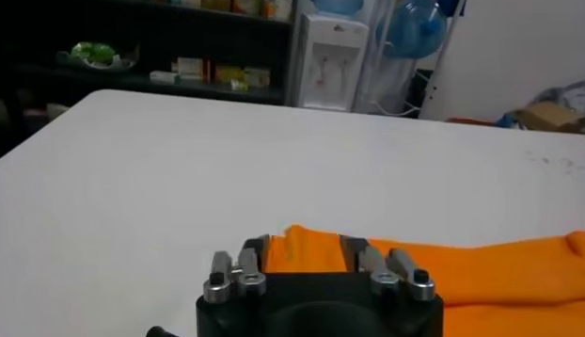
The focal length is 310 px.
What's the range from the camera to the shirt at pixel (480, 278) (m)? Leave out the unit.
0.295

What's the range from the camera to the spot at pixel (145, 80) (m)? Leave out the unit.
1.623

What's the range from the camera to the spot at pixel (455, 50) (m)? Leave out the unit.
1.940

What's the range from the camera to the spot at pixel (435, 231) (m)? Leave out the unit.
0.361

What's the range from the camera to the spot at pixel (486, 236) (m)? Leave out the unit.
0.365

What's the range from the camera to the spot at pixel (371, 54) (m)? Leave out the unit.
1.668

